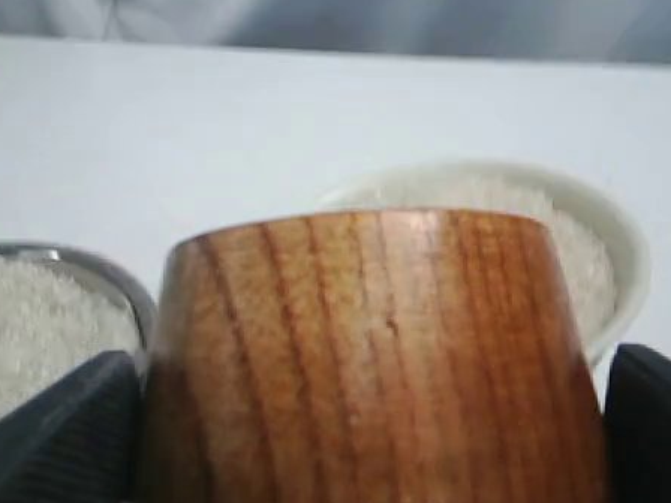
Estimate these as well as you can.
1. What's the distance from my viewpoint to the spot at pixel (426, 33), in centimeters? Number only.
70.5
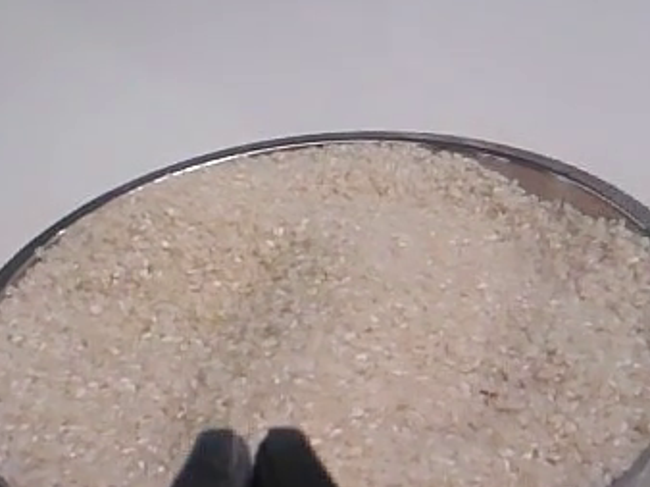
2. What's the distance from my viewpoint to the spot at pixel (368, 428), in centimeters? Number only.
27.0
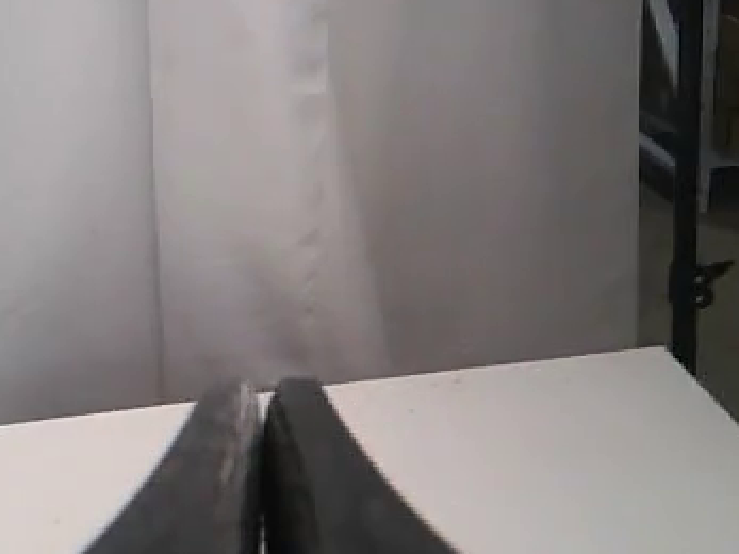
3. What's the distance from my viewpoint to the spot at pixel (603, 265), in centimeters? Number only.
91.5
